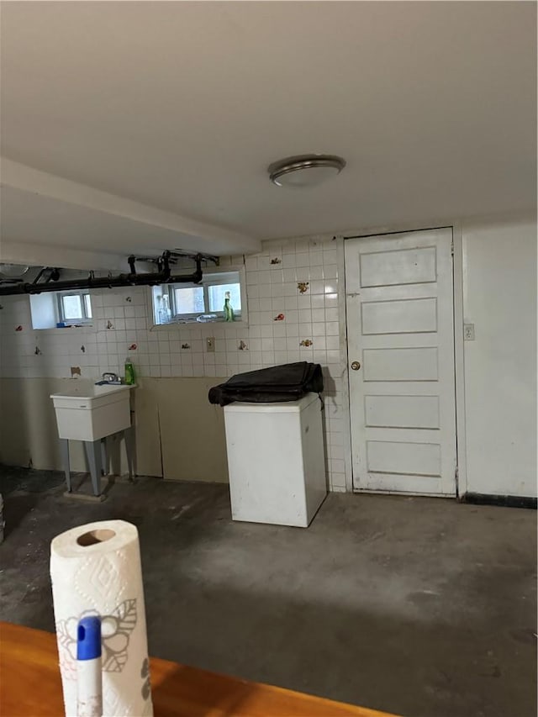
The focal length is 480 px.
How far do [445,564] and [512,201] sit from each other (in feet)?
7.05

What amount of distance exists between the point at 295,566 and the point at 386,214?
221cm

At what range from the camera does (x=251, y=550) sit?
294 cm

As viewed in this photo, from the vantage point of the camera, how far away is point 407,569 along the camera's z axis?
2.65 meters

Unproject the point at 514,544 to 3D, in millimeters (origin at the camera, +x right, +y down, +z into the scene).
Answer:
(1477, 1116, 2861)

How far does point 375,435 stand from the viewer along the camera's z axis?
3670mm

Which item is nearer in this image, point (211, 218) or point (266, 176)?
point (266, 176)

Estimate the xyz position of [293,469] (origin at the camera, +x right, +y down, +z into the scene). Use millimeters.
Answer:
(164, 736, 3160)

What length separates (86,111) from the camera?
1.31 m

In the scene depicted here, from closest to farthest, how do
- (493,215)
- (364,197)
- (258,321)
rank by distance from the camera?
(364,197) < (493,215) < (258,321)

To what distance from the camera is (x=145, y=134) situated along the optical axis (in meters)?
1.47

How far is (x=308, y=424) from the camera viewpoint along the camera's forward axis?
329 centimetres

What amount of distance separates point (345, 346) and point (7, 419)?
11.4 feet

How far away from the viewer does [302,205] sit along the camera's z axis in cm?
256

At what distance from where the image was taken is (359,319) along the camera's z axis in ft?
11.8

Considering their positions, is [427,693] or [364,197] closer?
[427,693]

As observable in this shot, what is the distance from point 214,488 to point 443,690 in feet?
8.02

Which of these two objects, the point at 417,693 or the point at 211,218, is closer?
the point at 417,693

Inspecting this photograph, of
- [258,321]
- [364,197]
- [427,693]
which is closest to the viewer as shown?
[427,693]

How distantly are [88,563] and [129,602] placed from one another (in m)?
0.09

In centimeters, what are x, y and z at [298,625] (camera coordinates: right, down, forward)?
(14, 126, 224)

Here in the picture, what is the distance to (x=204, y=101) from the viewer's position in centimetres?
128

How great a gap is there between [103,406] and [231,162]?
8.66ft
